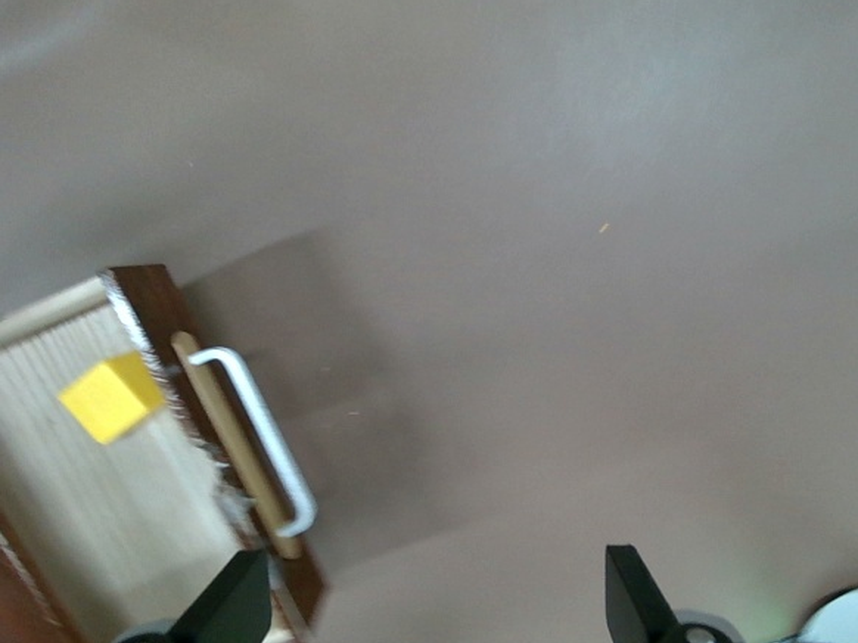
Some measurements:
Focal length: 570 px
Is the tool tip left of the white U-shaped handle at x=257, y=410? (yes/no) No.
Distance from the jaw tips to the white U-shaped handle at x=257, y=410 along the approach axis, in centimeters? Close to 29 cm.
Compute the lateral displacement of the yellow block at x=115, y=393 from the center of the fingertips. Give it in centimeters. Looks like 25 cm to the left.
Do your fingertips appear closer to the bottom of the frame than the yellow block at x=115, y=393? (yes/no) Yes.
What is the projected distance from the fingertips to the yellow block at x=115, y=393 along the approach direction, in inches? Roughly 10 in ahead of the tips.
